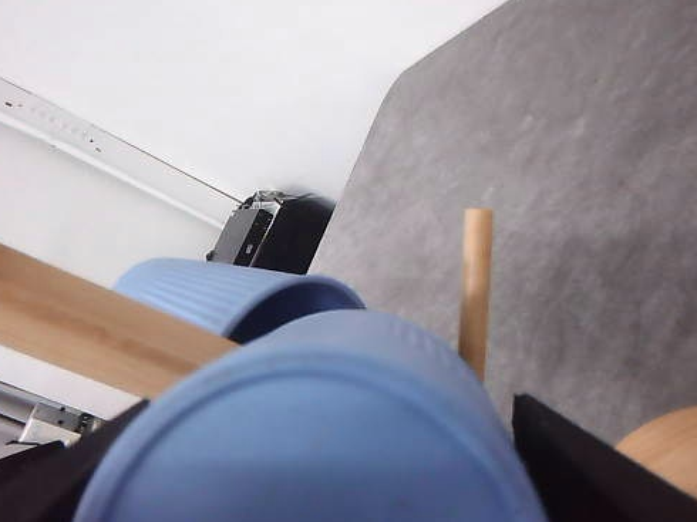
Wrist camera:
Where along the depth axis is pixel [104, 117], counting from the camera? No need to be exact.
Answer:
Close to 61 inches.
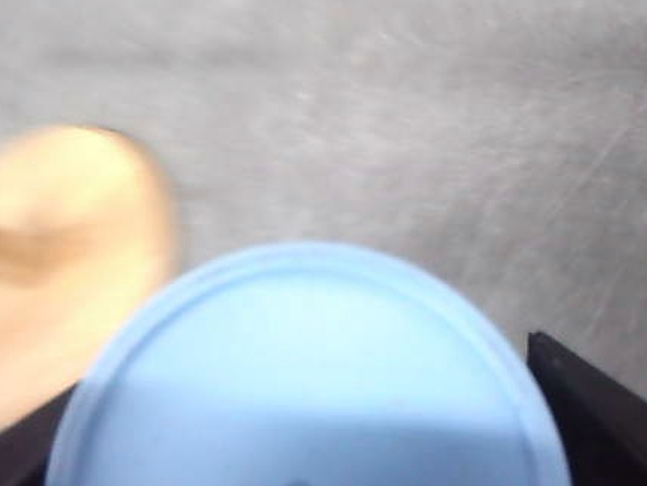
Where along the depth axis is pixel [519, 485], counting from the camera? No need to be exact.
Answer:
Close to 3 inches.
